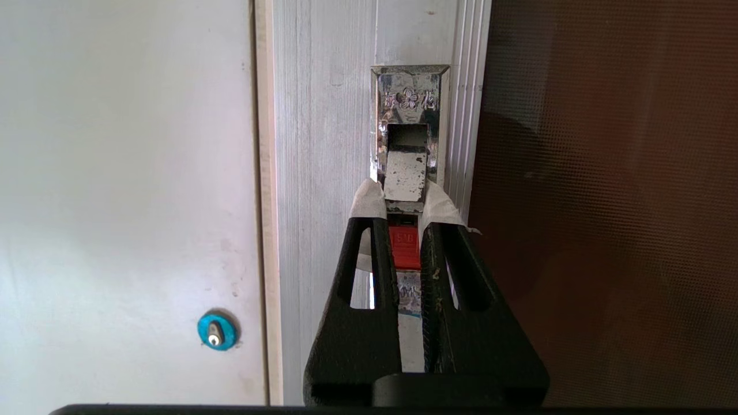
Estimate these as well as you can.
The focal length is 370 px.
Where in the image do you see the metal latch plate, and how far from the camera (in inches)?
column 409, row 132, 5.3 in
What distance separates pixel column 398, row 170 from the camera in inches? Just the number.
5.2
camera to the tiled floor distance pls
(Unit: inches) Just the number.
No tiled floor in this image.
